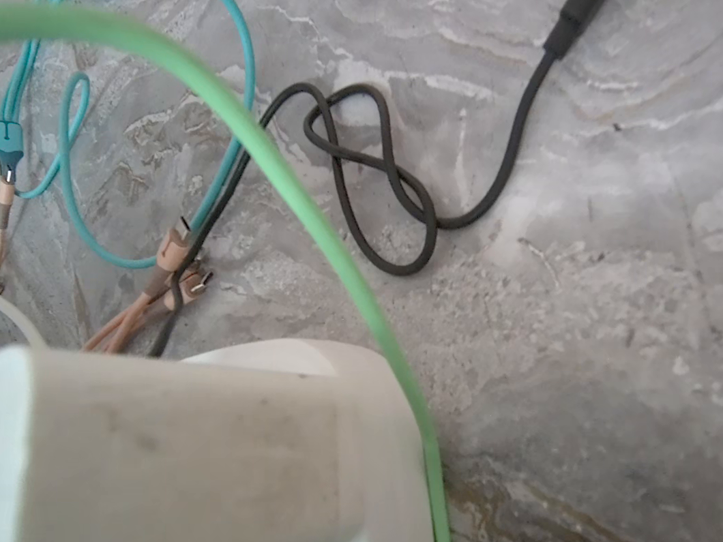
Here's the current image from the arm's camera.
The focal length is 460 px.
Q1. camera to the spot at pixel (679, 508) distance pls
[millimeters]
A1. 78 mm

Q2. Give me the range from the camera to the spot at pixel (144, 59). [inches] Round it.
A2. 10 in

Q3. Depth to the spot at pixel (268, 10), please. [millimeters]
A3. 195 mm

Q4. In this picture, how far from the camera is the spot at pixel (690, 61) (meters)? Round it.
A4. 0.09 m

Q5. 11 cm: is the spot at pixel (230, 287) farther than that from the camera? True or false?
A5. True

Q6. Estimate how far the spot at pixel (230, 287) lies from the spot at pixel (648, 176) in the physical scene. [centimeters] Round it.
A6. 14 cm

